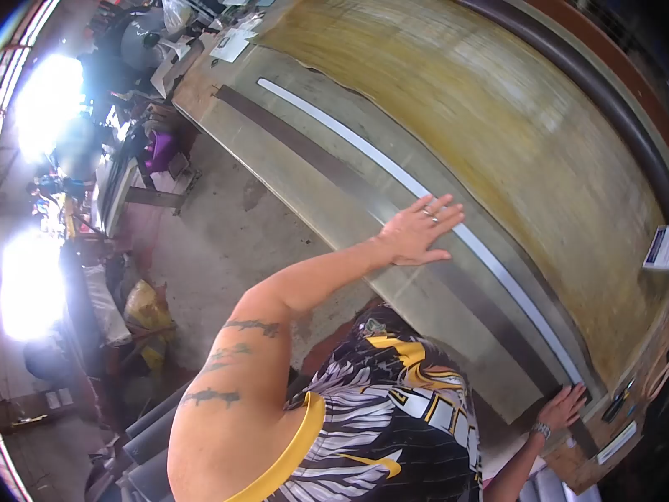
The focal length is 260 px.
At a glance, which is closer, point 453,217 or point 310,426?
point 310,426

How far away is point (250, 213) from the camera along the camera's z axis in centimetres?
159.8

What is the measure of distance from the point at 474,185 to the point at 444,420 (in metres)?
0.42

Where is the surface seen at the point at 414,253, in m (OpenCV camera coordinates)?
(0.149, 0.004, 0.461)

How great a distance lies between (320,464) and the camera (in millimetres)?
147

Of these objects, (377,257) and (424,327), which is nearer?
(377,257)

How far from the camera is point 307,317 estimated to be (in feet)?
5.01

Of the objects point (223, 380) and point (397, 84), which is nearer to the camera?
point (223, 380)

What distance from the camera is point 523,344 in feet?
1.33

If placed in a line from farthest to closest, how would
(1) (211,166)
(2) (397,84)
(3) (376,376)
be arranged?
(1) (211,166)
(2) (397,84)
(3) (376,376)

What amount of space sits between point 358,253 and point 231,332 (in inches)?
9.53

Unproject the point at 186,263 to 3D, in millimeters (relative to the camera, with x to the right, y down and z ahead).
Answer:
(-1262, 97, 1940)

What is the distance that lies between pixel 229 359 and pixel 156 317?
2.29 metres

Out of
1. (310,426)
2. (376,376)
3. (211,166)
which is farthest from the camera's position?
(211,166)

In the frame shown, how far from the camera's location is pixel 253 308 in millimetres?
314

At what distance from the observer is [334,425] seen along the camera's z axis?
18.4 cm

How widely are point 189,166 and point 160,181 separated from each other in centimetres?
67.9

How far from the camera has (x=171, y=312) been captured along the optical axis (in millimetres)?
2052

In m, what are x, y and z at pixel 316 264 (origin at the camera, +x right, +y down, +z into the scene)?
(-0.027, 0.021, 0.394)

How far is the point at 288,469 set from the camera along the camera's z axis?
0.14 meters

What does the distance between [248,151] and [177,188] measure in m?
1.76

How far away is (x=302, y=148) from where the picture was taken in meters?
0.57

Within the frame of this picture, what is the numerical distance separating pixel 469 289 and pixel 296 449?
43.1cm
